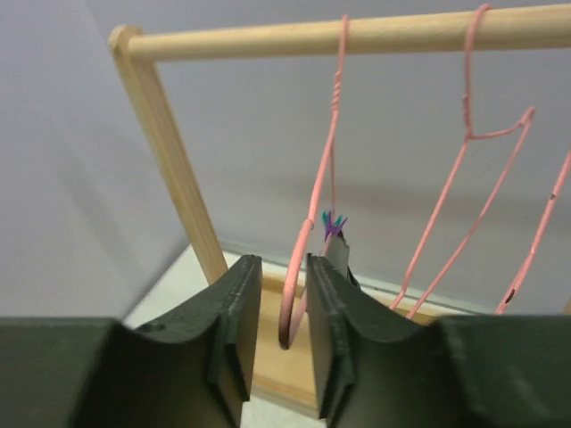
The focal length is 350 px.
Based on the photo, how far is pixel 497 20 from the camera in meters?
0.25

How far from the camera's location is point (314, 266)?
0.12 metres

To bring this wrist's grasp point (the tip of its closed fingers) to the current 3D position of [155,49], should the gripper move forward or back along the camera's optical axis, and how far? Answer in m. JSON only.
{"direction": "forward", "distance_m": 0.236}

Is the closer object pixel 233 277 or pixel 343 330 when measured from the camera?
pixel 343 330

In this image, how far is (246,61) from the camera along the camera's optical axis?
596 millimetres

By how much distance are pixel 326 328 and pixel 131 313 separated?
2.822 feet

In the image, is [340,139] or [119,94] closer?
[340,139]

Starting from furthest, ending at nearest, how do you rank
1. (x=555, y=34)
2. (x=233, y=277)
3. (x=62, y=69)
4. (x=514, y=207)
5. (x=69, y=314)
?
(x=69, y=314) > (x=62, y=69) > (x=514, y=207) > (x=555, y=34) > (x=233, y=277)

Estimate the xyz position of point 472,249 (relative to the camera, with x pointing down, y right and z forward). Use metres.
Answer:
(0.068, 0.352, 0.651)

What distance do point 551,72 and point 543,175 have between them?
0.15 m

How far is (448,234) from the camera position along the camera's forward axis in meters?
0.65

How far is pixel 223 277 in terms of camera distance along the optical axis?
111 millimetres

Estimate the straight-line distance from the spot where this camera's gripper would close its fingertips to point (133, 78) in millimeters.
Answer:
360

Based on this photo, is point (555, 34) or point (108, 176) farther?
point (108, 176)

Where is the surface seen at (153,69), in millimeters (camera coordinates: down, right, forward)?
(-176, -160, 430)

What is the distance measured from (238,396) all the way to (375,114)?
0.54m

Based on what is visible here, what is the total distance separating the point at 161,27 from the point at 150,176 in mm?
339

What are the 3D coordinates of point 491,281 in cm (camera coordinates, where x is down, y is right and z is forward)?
(13.4, 40.4, 67.9)

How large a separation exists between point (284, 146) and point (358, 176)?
0.15 metres

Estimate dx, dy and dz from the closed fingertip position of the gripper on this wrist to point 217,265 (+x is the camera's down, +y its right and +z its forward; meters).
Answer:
(0.074, -0.115, 0.474)

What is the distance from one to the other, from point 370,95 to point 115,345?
0.57 metres

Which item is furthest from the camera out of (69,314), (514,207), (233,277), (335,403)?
(69,314)

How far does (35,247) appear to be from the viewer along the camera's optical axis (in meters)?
0.62

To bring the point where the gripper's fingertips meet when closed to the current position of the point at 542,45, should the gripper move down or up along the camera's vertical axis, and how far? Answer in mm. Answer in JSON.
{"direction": "up", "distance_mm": 140}

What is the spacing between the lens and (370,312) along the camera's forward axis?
81 millimetres

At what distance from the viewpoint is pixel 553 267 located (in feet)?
1.98

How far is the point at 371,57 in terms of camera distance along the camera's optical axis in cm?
50.4
